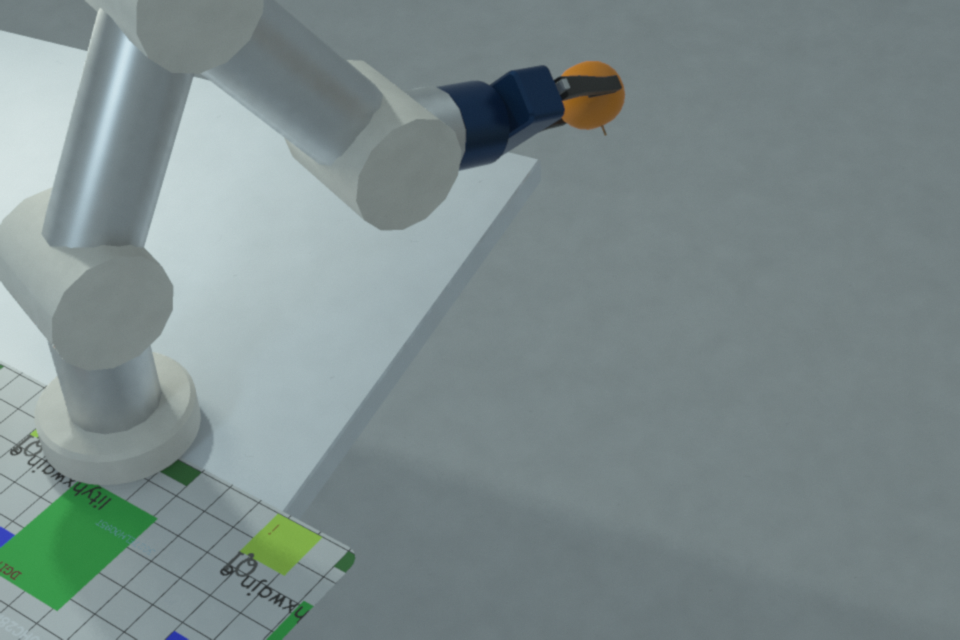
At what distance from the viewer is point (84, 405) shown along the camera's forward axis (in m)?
1.350

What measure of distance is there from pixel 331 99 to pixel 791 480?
1.341 m

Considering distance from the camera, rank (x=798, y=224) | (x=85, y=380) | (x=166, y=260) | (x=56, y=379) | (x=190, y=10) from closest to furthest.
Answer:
(x=190, y=10) → (x=85, y=380) → (x=56, y=379) → (x=166, y=260) → (x=798, y=224)

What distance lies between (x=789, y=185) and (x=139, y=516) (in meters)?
1.855

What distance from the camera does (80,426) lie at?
1.374m

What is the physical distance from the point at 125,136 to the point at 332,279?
14.73 inches

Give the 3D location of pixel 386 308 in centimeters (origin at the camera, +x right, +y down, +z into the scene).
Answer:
(-8.6, -1.1, 152.4)

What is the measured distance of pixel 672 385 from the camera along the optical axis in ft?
8.506

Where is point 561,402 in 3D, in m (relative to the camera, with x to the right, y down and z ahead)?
(0.126, 0.128, 2.575)

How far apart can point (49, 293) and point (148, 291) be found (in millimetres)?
76

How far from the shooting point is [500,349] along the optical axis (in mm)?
2671

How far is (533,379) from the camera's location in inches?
103.00

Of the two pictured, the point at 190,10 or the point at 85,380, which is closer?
the point at 190,10

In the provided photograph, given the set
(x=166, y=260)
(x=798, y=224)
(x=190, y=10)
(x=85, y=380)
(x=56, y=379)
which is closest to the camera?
(x=190, y=10)

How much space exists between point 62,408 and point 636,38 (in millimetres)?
2154

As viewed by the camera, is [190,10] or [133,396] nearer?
[190,10]

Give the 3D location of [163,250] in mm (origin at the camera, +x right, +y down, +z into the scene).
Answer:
(-304, -67, 1602)

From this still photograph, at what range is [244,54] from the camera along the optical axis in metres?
1.229

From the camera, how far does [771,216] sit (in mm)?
2896

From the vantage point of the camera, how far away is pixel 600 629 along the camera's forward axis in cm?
224.7

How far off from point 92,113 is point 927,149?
2117 mm

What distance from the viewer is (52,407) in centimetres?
139.5
